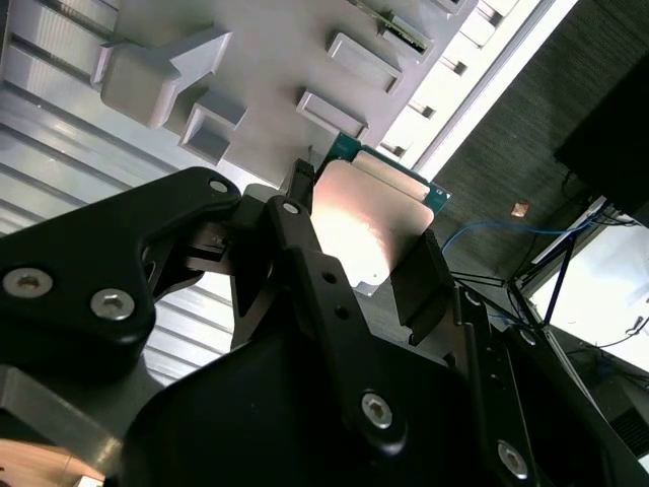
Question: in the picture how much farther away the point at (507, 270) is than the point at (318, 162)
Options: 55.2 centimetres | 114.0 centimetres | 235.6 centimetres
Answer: 114.0 centimetres

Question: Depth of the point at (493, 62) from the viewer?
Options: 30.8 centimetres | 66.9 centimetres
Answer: 30.8 centimetres

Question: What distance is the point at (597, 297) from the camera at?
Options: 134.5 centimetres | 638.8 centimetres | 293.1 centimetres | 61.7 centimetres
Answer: 134.5 centimetres

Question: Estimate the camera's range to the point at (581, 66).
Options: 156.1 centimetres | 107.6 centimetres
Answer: 107.6 centimetres

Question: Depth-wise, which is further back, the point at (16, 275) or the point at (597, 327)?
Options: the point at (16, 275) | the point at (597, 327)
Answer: the point at (597, 327)

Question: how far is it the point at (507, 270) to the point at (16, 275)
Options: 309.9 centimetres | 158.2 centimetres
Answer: 158.2 centimetres

